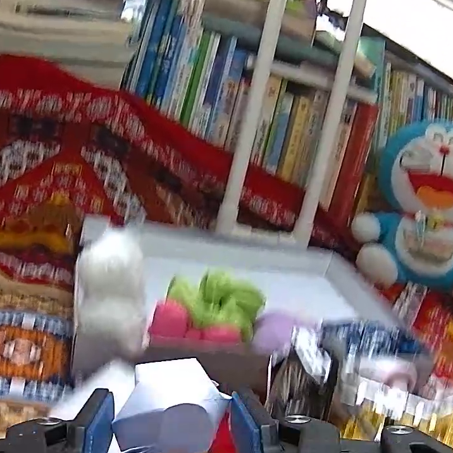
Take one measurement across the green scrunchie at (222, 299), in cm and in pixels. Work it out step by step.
Actual size ≈ 7.2 cm
Edges: (169, 283), (256, 317)
Size in the image = sqrt((256 - 169)^2 + (317 - 283)^2) = 93 px
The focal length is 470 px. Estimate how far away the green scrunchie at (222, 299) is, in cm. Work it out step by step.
Depth = focal length * actual size / size in the image = 470 * 7.2 / 93 = 36.4 cm
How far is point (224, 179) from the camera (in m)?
0.601
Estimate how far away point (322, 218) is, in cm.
64.6
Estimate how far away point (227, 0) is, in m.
0.534
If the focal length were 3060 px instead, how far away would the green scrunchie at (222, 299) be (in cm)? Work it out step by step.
Depth = focal length * actual size / size in the image = 3060 * 7.2 / 93 = 236.9 cm
